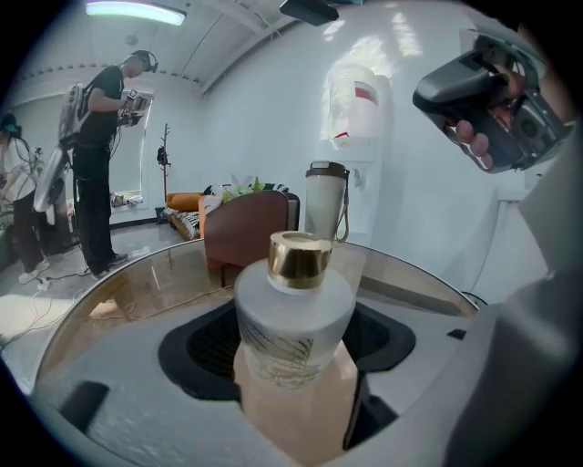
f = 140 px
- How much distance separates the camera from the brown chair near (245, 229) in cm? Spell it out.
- twenty-one centimetres
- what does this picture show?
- a wrist or gripper camera view of a frosted bottle with a gold cap at a round glass table, with a tumbler and a brown chair behind it and people standing in a white room.
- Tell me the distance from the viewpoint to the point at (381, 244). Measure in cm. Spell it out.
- seventy-six centimetres
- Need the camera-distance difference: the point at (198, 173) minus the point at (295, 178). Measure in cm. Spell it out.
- one hundred twenty-three centimetres
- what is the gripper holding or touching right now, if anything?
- it looks like the frosted bottle with the gold cap is between the black gripper fingers.
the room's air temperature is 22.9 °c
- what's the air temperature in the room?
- 22.9 °c
